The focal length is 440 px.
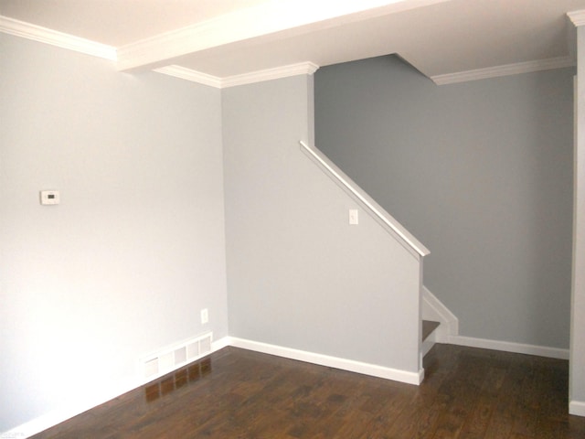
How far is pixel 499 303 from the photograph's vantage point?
3.63 m

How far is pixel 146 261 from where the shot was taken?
315 centimetres

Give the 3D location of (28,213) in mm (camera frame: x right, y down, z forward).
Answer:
(-1464, -33, 2463)

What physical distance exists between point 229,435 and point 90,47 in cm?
246

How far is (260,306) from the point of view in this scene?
3707 mm

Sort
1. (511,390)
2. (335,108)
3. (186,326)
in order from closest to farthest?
(511,390), (186,326), (335,108)

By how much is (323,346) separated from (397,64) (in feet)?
8.25

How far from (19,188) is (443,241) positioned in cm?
317

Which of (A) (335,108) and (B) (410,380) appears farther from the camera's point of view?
(A) (335,108)

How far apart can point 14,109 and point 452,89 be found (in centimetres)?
318

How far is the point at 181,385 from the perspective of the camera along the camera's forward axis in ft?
10.3

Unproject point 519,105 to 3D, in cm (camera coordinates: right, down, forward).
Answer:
(178, -89, 348)

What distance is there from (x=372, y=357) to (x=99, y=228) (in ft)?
6.84

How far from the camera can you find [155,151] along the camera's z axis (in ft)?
10.5

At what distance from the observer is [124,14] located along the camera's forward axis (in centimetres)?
235

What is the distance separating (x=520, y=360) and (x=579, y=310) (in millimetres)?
1054

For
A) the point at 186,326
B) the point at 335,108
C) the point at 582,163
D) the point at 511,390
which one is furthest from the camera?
the point at 335,108

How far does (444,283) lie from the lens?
12.7 ft

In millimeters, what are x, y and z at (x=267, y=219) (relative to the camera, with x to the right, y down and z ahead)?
(-205, -4, 3621)

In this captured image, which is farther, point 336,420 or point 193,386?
point 193,386

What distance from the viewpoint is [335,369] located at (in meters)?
3.34

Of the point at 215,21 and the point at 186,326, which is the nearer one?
the point at 215,21

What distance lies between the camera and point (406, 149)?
398cm
